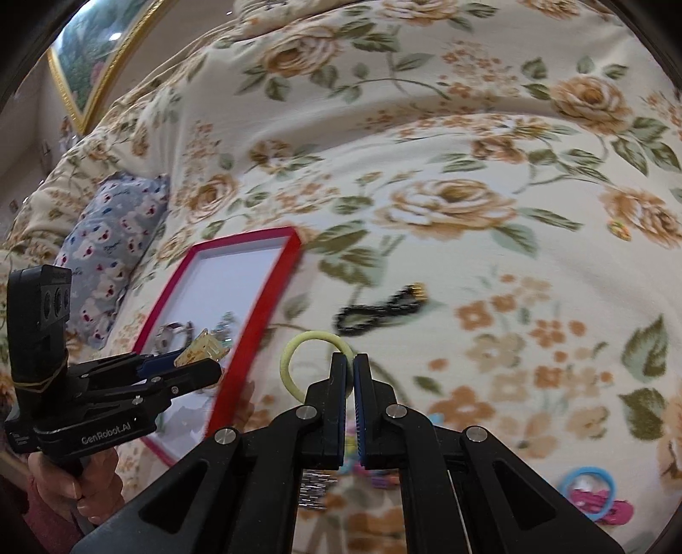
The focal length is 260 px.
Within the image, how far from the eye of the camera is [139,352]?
279mm

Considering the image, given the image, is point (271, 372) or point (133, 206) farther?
point (133, 206)

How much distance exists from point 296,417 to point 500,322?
0.523 feet

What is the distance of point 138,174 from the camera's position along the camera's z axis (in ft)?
2.003

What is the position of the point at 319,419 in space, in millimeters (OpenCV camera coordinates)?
(-9, 40, 75)

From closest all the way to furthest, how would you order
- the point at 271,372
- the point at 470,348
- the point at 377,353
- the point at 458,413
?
the point at 458,413 < the point at 470,348 < the point at 377,353 < the point at 271,372

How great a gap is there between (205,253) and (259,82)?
38.2 centimetres

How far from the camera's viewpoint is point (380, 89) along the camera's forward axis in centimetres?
37.2

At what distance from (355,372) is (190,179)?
27.54 inches

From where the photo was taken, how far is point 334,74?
1.223 feet

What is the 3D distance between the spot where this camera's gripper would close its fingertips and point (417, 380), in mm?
66

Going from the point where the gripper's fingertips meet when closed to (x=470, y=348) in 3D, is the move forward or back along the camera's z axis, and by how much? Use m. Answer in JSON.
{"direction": "forward", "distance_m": 0.038}

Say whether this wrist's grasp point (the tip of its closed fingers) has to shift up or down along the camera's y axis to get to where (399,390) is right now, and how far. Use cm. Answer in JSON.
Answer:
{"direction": "down", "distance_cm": 3.1}

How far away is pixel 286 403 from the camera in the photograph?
18.8cm

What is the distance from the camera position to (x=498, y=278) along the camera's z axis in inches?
7.39

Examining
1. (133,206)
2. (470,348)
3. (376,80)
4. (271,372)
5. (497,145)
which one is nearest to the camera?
(470,348)

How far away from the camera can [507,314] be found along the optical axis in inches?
6.65

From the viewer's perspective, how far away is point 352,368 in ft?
0.372

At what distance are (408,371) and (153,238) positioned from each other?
80.8cm

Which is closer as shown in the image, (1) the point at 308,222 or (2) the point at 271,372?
(2) the point at 271,372

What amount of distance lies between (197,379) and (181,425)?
12.2 cm

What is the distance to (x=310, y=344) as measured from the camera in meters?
0.222

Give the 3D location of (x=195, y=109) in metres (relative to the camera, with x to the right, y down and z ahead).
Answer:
(-0.369, -0.448, 0.448)

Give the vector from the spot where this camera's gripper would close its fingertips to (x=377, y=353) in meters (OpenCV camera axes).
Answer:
(0.023, 0.010, 0.065)

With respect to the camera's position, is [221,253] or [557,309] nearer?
[557,309]

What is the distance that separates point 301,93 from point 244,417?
546 millimetres

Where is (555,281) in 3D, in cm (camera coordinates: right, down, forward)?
(16.9, -0.8, 16.2)
